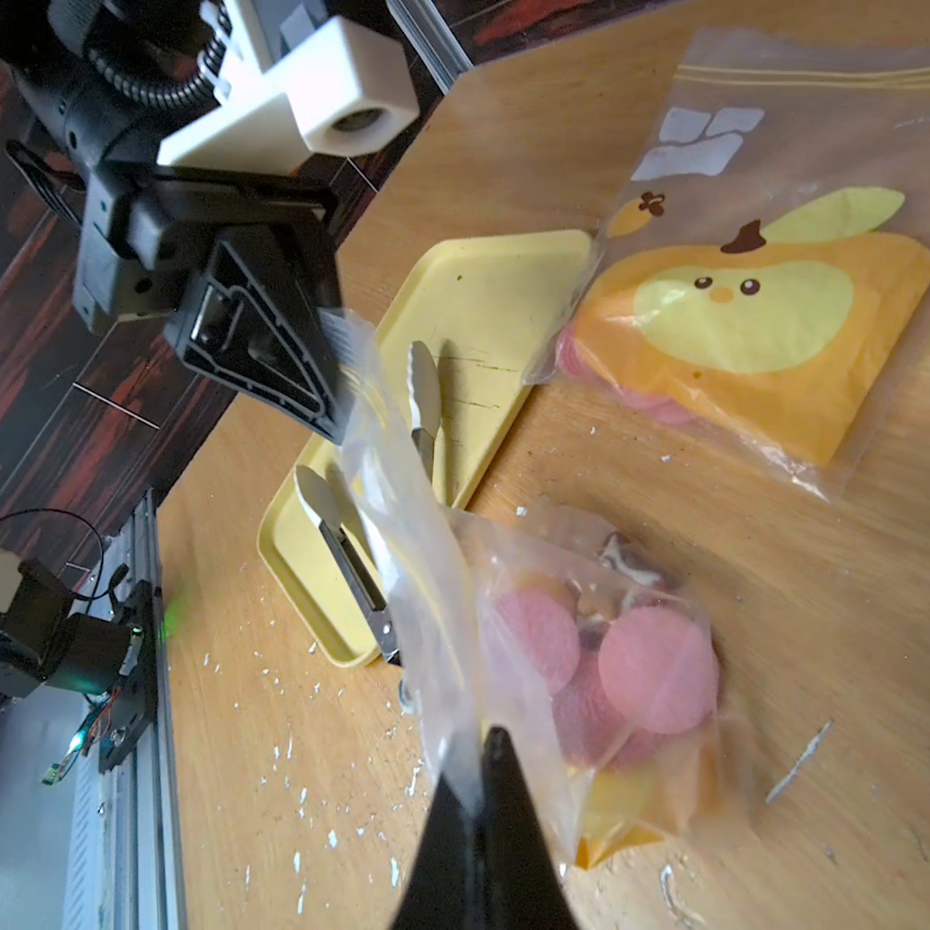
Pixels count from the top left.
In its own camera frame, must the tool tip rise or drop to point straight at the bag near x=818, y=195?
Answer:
up
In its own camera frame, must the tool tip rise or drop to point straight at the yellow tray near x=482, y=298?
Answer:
up
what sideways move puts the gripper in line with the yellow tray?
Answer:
0.008 metres right
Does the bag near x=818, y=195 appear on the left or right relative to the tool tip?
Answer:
right
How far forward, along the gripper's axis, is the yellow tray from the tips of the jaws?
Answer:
0.358 metres
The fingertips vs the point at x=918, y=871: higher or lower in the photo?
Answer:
higher
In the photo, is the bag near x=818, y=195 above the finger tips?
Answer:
yes
